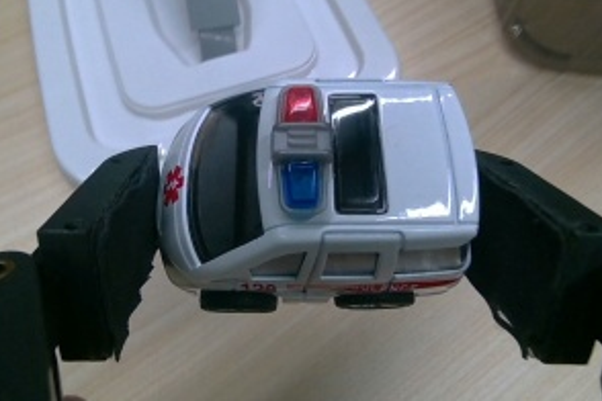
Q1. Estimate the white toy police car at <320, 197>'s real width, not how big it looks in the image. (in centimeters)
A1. 4.2 centimeters

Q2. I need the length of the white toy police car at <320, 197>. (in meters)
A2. 0.058 meters

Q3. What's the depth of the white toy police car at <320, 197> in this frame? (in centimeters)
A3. 7.3 centimeters

